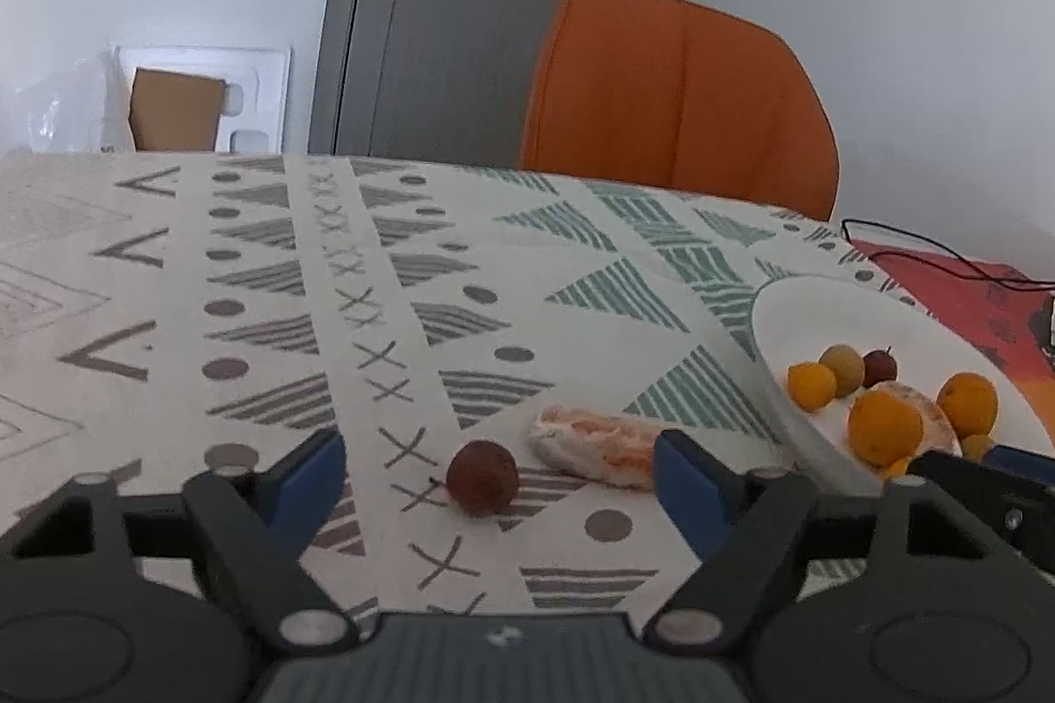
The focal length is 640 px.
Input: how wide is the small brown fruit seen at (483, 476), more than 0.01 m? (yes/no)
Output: yes
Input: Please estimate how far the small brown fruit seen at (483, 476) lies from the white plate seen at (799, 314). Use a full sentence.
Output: Between the small brown fruit seen at (483, 476) and the white plate seen at (799, 314), the distance is 0.215 m.
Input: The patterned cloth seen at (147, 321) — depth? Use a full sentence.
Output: The photo places the patterned cloth seen at (147, 321) at a depth of 0.243 m.
